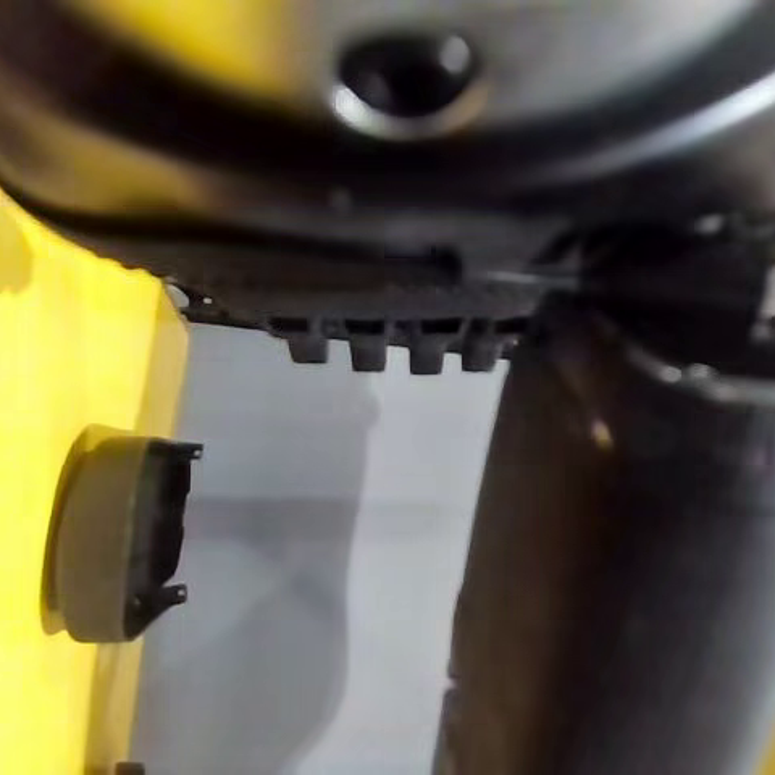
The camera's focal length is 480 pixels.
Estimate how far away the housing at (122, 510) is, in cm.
29.9
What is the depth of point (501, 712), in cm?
6.3
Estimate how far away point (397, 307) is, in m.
0.067
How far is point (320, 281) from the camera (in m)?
0.061
